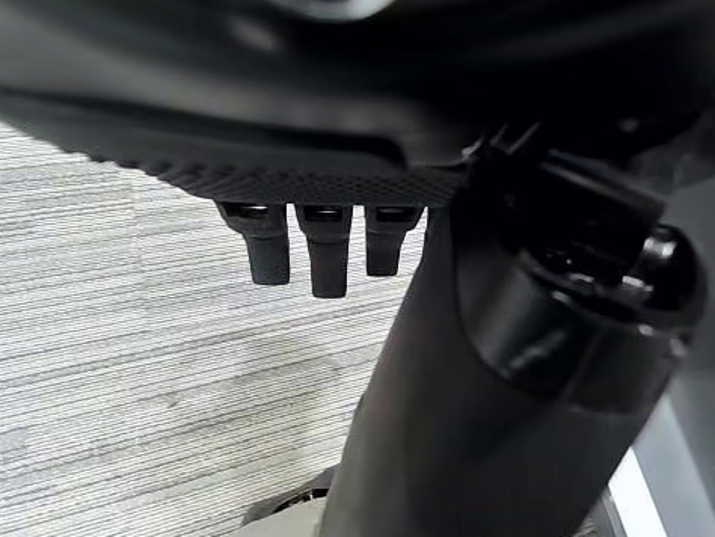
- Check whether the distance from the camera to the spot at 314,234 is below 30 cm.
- yes
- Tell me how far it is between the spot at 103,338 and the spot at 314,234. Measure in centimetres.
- My estimate is 54.9 cm.
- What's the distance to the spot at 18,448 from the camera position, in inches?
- About 21.6 in from the camera.
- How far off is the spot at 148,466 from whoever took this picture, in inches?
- Close to 22.2 in.
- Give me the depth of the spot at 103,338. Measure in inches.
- I'd say 23.2 in.
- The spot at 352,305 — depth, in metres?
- Roughly 0.643 m.
